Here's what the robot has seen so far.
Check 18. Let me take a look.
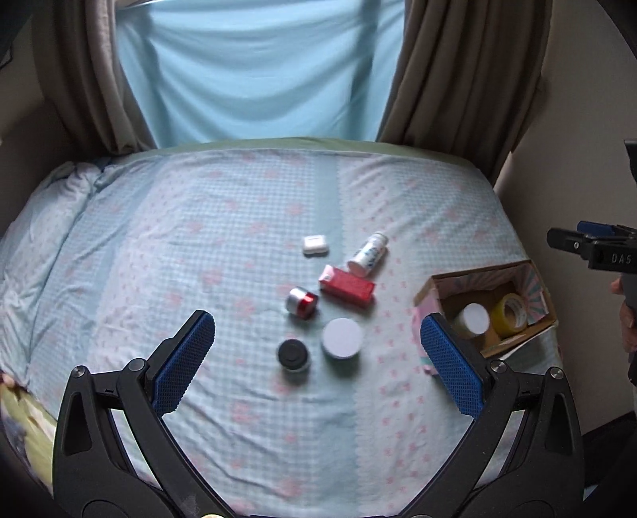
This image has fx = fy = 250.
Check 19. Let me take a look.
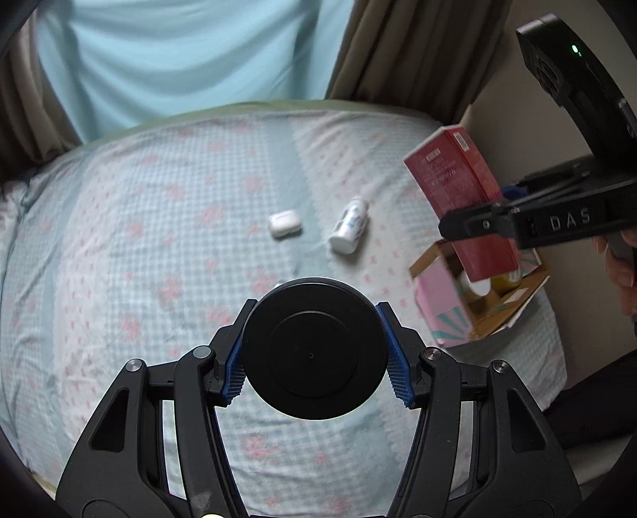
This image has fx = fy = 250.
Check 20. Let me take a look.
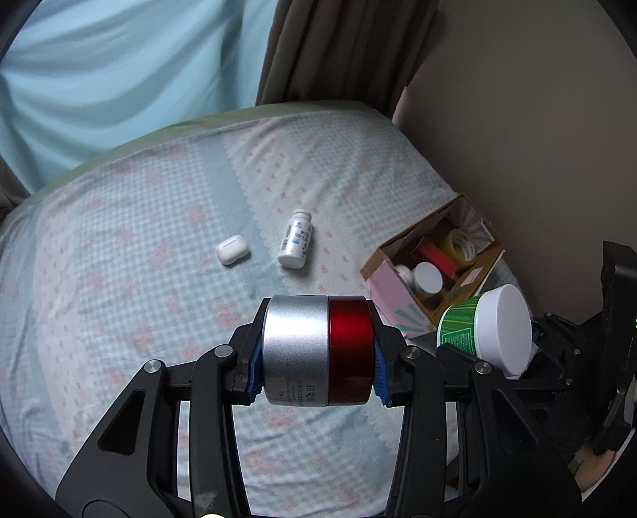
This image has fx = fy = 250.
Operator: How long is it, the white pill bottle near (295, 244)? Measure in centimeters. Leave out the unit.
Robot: 11.4
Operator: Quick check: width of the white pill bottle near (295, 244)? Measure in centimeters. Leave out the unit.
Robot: 4.9
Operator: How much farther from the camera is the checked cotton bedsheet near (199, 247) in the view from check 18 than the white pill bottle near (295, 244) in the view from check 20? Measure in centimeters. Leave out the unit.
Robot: 10.5
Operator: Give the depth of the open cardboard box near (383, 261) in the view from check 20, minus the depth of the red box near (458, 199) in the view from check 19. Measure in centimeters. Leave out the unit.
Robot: 24.3
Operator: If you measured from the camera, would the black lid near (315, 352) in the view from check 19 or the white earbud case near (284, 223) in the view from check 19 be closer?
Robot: black lid
